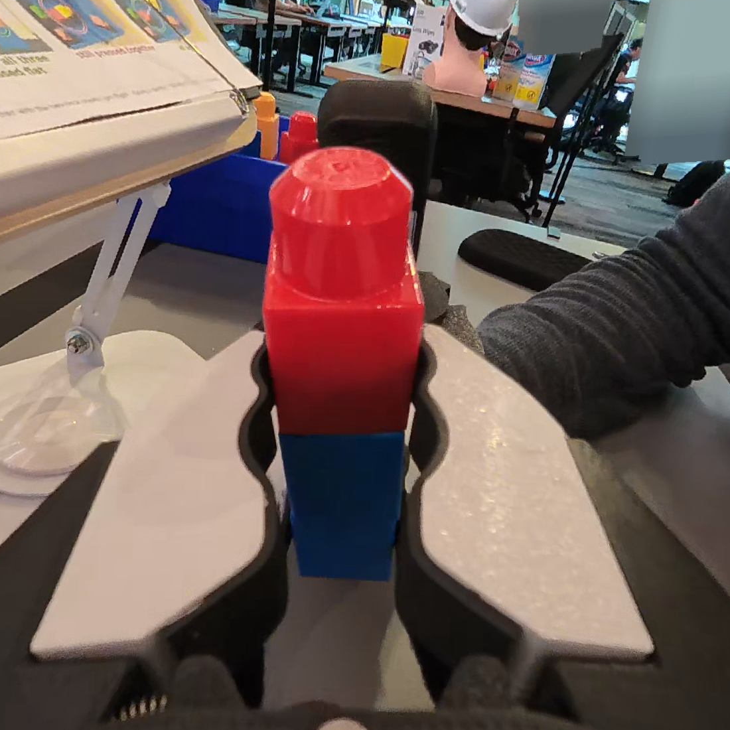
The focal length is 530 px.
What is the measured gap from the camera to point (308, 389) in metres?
0.117

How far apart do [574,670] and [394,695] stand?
0.190m

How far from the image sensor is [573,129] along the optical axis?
10.451 feet

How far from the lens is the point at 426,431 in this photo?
102mm

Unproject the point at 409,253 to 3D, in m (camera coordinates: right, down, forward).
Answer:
(0.009, -0.023, 0.112)

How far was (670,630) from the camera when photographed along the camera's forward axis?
6.4cm

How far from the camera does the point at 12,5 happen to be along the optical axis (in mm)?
193

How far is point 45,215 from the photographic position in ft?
0.584

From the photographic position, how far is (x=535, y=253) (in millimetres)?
672

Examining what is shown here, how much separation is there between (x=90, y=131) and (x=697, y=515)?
394 millimetres

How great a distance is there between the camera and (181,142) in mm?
231

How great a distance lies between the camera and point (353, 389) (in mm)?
117

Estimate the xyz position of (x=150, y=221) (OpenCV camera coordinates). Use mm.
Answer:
(-118, -78, 290)

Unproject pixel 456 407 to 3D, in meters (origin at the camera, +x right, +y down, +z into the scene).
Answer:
(0.017, 0.008, 0.100)
